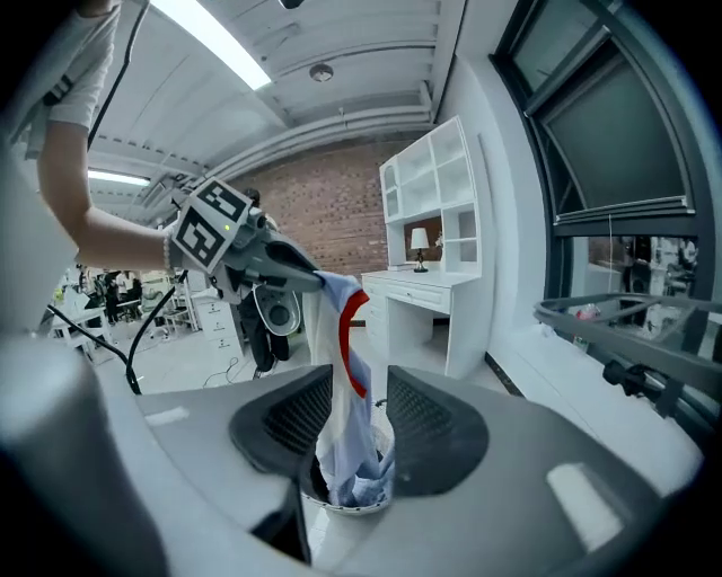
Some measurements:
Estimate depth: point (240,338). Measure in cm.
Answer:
Maybe 156.1cm.
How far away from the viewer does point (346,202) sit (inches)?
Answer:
It's about 78.6in away.
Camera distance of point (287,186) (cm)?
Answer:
209.0cm, roughly.
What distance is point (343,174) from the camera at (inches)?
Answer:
I'd estimate 76.3in.
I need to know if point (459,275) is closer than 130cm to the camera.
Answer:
yes
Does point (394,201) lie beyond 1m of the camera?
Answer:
yes
